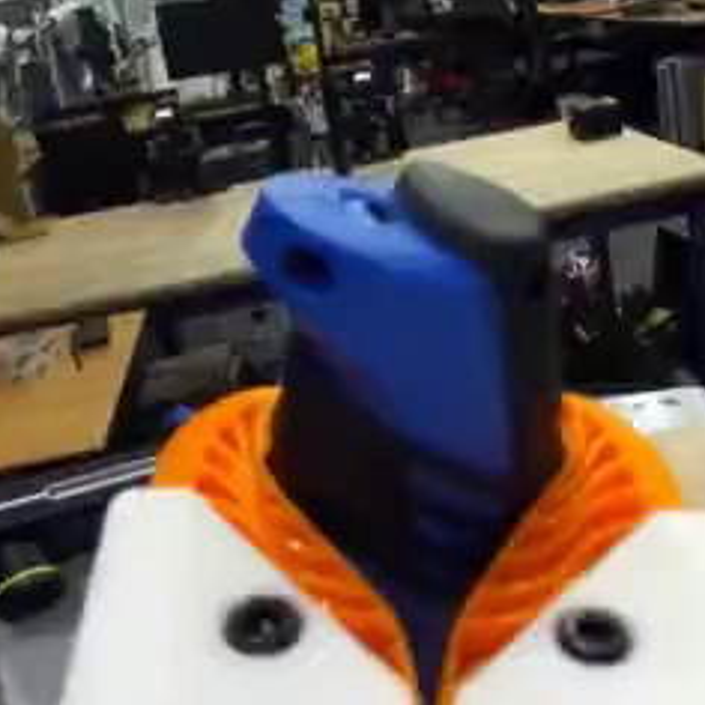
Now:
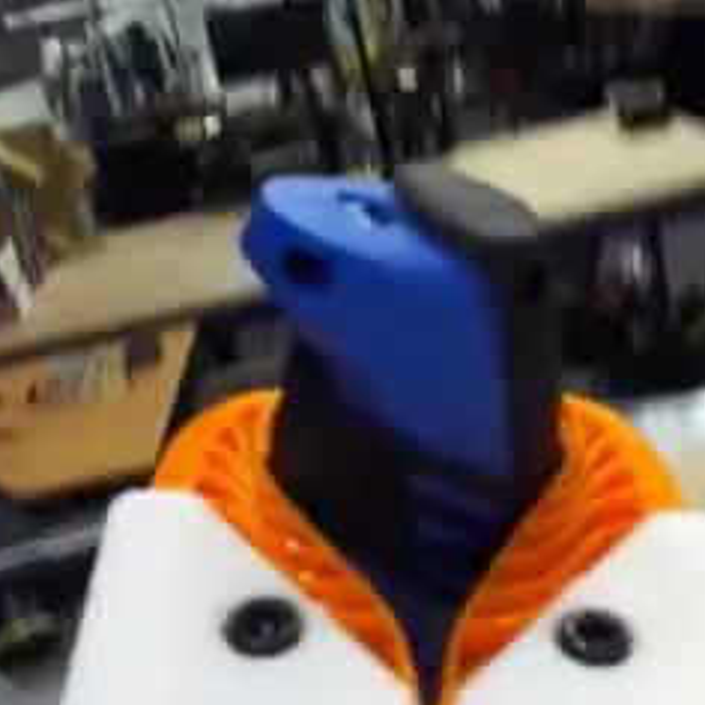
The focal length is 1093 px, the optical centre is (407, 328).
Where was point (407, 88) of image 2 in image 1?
[360, 88]
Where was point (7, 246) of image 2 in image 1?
out of view
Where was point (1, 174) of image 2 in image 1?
out of view
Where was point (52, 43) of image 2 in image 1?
out of view
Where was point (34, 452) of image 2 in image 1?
out of view
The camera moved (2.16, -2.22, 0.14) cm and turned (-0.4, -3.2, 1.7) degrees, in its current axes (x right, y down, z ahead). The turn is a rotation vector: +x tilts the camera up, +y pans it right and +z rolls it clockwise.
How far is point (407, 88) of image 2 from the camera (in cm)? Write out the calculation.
Same point in image 1: (360, 88)
Lens distortion: small
With the camera's turn undone = (360, 88) rotated by (0.4, 3.2, -1.7) degrees = (414, 81)
Disparity in x = 414 − 407 = 7 px, too small to triangulate
Estimated depth ≈ 473.7 cm
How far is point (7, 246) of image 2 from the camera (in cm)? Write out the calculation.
Same point in image 1: out of view, so can't triangulate
Estimated depth ≈ 261.9 cm
